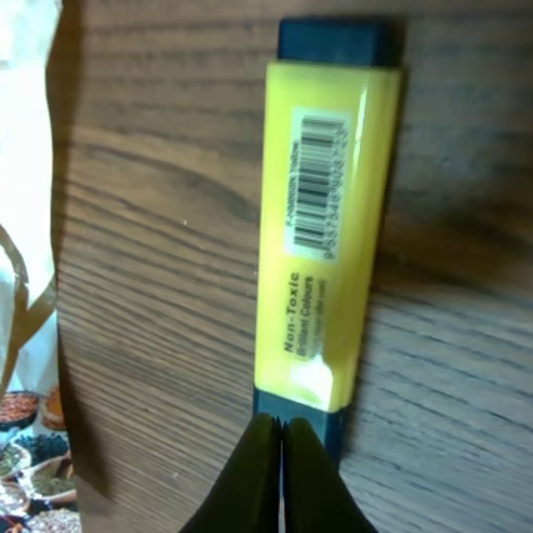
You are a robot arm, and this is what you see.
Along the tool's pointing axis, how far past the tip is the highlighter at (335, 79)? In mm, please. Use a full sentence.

Along where the gripper points, the separation between its tips and the highlighter at (335, 79) is 22 millimetres.

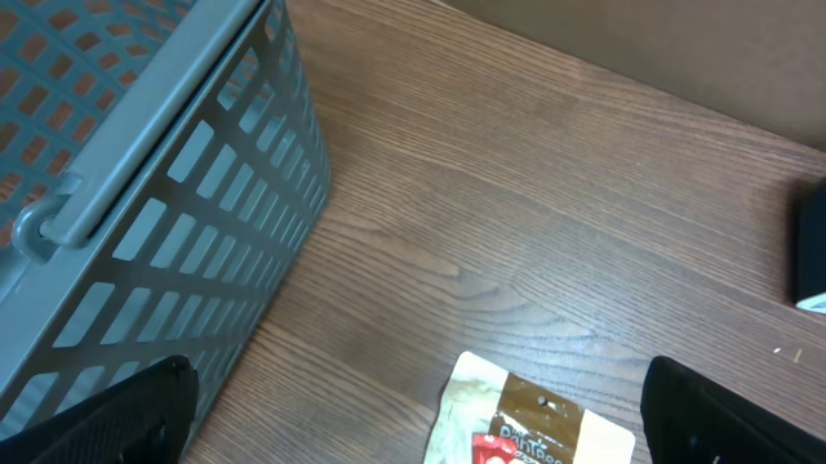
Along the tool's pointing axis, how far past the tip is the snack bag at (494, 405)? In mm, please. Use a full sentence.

Along where the gripper points, the separation between its tips and the snack bag at (494, 405) is 180 millimetres.

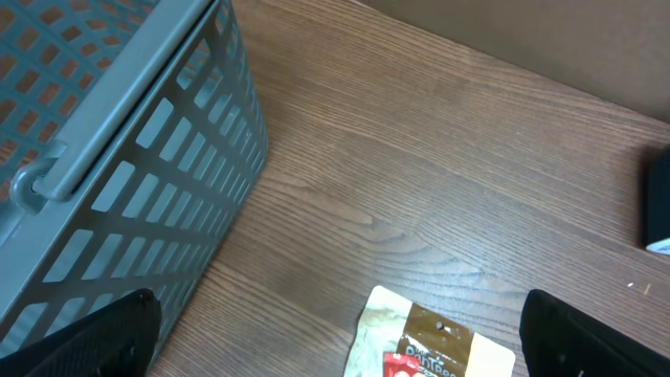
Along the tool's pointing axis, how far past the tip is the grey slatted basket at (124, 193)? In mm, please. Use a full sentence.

Along where the gripper points, the separation between its tips and the grey slatted basket at (124, 193) is 82 millimetres.

